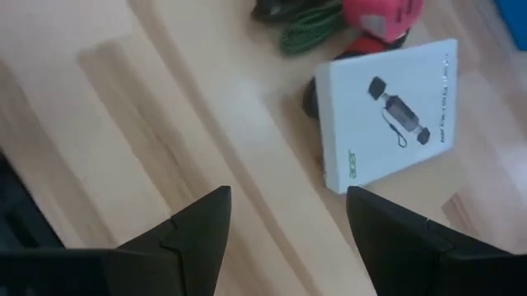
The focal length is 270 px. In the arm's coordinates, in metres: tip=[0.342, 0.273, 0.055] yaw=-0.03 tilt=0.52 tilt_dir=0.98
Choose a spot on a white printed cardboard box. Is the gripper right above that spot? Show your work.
White printed cardboard box: at (387, 91)
Where the gripper would land: (250, 186)
Error right in the picture ≈ 0.082 m
Error up in the picture ≈ 0.061 m
Picture right, in the arm's axes = (cos(yaw), sin(yaw)) = (cos(-0.03), sin(-0.03)) = (1.000, -0.030)
Picture up, in the arm's axes = (-sin(yaw), cos(yaw)) = (0.030, 1.000)
Move = error right × picture right + error up × picture up = 0.082 × (1.000, -0.030) + 0.061 × (0.030, 1.000) = (0.084, 0.059) m
New position = tip + move = (0.342, 0.273) + (0.084, 0.059) = (0.426, 0.332) m
Length of the move = √(0.084² + 0.059²) = 0.103 m
Lined up (within 0.02 m)? 0.103 ≥ 0.02, so no
